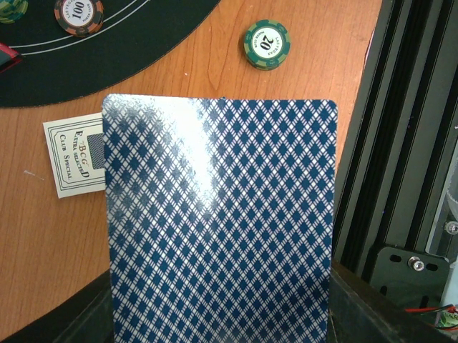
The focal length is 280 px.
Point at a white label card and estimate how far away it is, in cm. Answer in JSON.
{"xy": [74, 138], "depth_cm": 23.2}
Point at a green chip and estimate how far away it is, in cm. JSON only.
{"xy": [268, 39], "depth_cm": 23.9}
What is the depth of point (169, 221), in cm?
7.1
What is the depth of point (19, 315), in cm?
26.0
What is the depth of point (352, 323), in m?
0.07
